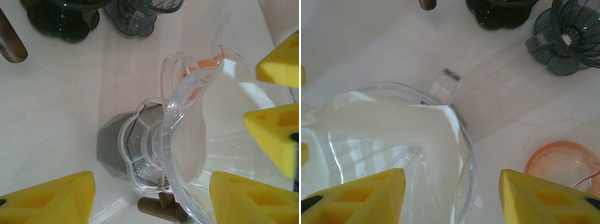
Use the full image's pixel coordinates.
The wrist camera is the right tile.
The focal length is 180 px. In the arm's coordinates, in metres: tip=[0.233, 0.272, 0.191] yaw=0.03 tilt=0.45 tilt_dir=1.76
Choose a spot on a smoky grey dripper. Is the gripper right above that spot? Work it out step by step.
Smoky grey dripper: at (576, 37)
Spot straight below the gripper: (461, 131)
Error right in the image ≈ 0.153 m
Error up in the image ≈ 0.128 m
Image right, in the arm's axes = (cos(yaw), sin(yaw)) = (cos(0.03), sin(0.03)) = (1.000, 0.030)
Image up, in the arm's axes = (-sin(yaw), cos(yaw)) = (-0.030, 1.000)
Move = error right * image right + error up * image up = 0.153 * (1.000, 0.030) + 0.128 * (-0.030, 1.000) = (0.149, 0.133) m
Target = tip + move = (0.233, 0.272) + (0.149, 0.133) = (0.382, 0.405) m
Distance to move = sqrt(0.149^2 + 0.133^2) = 0.200 m
Lined up (within 0.02 m)? 0.200 >= 0.02, so no
